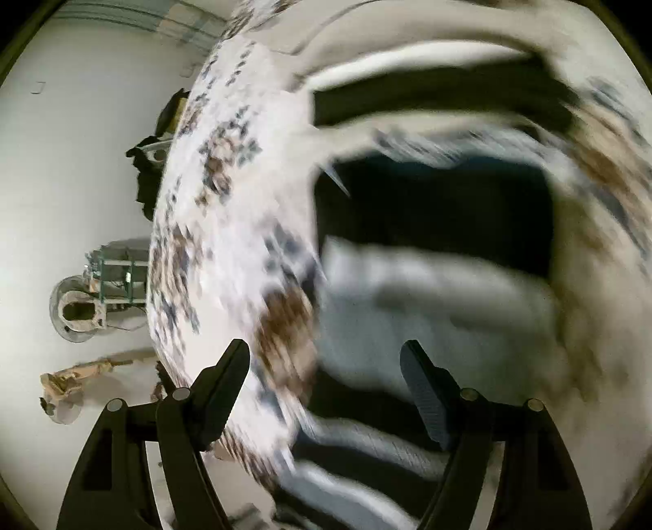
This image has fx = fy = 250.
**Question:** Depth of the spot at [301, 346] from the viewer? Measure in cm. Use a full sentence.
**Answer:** The depth at the spot at [301, 346] is 28.7 cm.

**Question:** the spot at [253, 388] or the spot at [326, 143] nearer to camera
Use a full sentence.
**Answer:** Comparing the spot at [253, 388] and the spot at [326, 143], the smaller distance from the camera belongs to the spot at [326, 143].

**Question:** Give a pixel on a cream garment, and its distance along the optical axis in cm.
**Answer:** [228, 212], 38.6 cm

